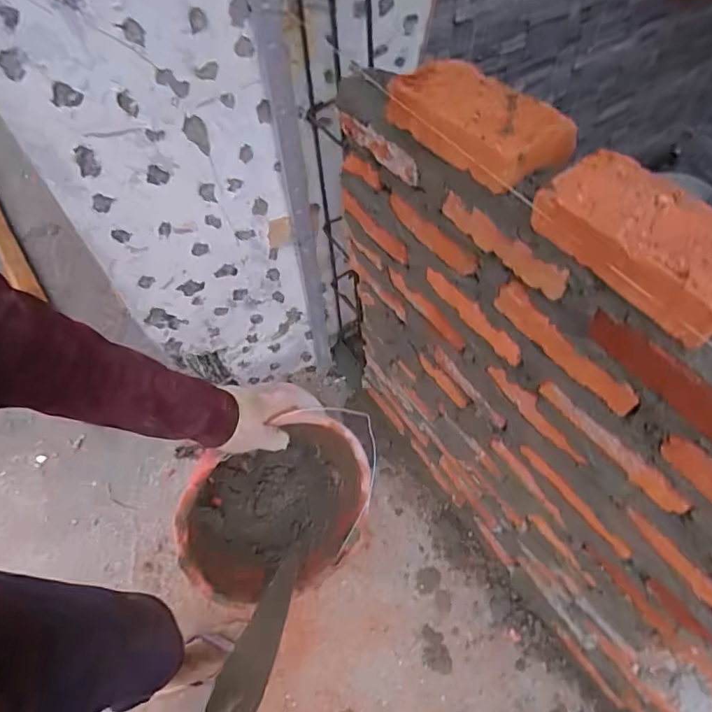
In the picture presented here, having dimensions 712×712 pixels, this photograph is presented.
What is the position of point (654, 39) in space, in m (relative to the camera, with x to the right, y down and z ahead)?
(0.749, -0.796, 1.207)

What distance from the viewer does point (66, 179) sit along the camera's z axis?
0.720 m

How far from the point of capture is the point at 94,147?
0.713 metres

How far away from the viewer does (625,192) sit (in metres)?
0.435

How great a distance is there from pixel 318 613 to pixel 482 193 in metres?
0.956

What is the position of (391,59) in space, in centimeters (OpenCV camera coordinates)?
(6.6, -55.5, 91.0)

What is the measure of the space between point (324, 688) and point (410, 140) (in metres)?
1.036

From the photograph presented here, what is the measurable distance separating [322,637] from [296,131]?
1.024 m

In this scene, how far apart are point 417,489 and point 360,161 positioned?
0.801m

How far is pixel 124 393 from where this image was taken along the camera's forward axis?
446 mm

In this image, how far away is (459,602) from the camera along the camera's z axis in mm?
1080

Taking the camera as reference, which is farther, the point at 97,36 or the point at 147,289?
the point at 147,289

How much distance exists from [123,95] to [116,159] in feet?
0.303

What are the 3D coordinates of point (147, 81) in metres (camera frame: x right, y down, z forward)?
(-0.295, -0.389, 0.696)

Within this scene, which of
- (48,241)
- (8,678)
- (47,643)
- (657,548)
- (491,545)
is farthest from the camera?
(48,241)

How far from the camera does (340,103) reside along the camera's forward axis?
686 millimetres

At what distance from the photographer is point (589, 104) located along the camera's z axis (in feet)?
4.307

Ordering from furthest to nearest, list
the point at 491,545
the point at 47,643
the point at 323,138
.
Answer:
the point at 491,545 > the point at 323,138 > the point at 47,643

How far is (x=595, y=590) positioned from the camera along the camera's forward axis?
2.422ft

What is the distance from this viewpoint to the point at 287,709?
0.987m

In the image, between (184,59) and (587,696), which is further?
(587,696)

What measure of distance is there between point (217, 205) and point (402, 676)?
3.314ft

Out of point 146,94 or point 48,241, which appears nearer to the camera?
point 146,94
